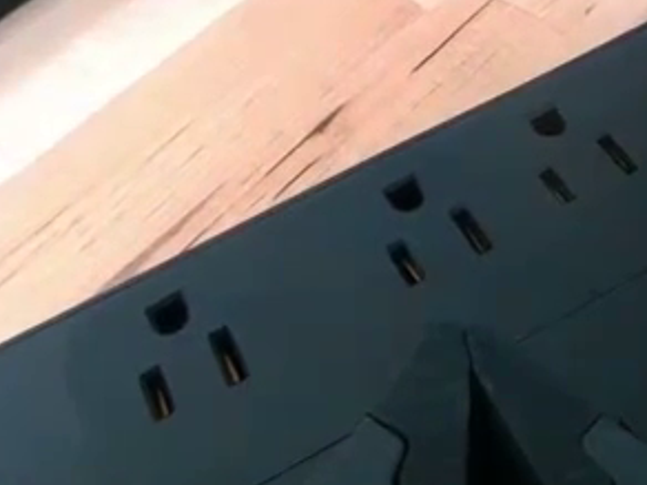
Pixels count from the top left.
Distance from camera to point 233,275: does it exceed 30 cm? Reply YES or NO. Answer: NO
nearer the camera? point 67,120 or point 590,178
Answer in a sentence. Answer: In the comparison between point 67,120 and point 590,178, the closer to the camera is point 590,178.
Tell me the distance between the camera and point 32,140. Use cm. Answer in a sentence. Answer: The image puts point 32,140 at a depth of 19.2 cm.
